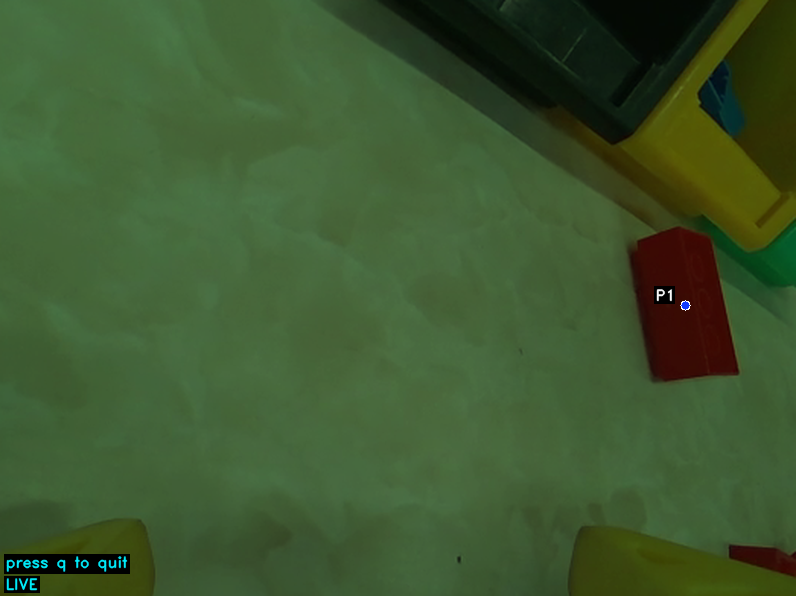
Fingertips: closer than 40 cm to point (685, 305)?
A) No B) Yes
B

